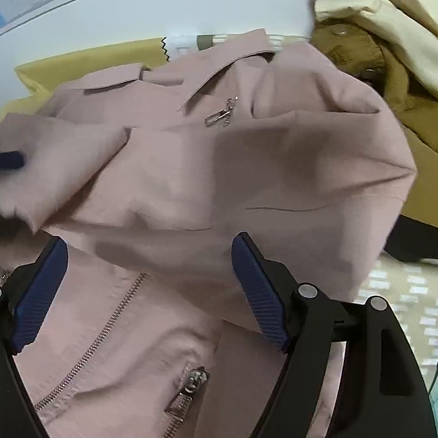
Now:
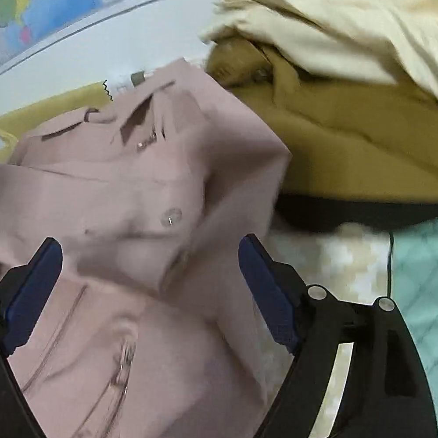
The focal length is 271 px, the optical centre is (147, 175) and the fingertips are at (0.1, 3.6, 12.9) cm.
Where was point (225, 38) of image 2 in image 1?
[336, 21]
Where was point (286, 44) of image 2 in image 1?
[411, 49]
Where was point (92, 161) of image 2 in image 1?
[147, 128]
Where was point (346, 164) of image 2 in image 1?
out of view
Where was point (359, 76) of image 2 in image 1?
out of view
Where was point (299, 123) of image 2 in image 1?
[413, 138]
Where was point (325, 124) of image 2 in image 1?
[432, 146]
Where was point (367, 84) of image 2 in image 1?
out of view
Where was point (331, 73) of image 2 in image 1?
out of view
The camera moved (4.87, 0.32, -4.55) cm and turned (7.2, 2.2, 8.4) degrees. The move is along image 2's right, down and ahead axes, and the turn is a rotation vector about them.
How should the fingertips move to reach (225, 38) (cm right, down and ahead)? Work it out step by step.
Match in image 1: (336, 21)
Lens distortion: too large to triangulate
Depth by eye ~ 18.7 cm
Right of the camera ~ 6.1 cm
Down from the camera ~ -10.8 cm
Offset = (right, down, depth) - fingertips = (6.1, -10.8, 18.7) - (0.1, 3.6, 12.9) = (6.0, -14.4, 5.8) cm
Is that point where the fingertips would close? no
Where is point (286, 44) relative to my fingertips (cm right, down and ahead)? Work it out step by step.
Match in image 1: (411, 49)
Lens distortion: too large to triangulate
Depth by eye ~ 15.0 cm
Right of the camera ~ 9.4 cm
Down from the camera ~ -8.8 cm
Offset = (right, down, depth) - fingertips = (9.4, -8.8, 15.0) - (0.1, 3.6, 12.9) = (9.3, -12.4, 2.1) cm
Is that point where the fingertips would close? no
